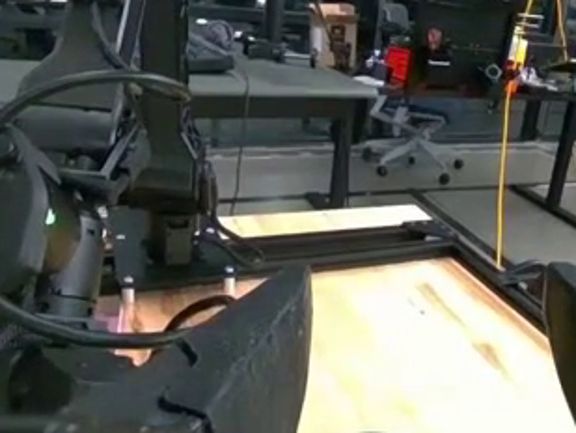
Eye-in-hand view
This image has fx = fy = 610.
> Which is closest to the camera between point (88,279) and point (532,38)?
Point (88,279).
> how far away is point (524,157) from the camera in this shot
452.2 centimetres.
> Is point (123,69) less than 70 centimetres away from where the picture was taken? Return a boolean.
true
> Order point (301,348) and point (433,90) by distance to the camera: which is closest?
Point (301,348) is closest.
> If you stretched a string from point (123,69) straight to point (524,157), how long would it be?
Estimated: 459.0 centimetres.
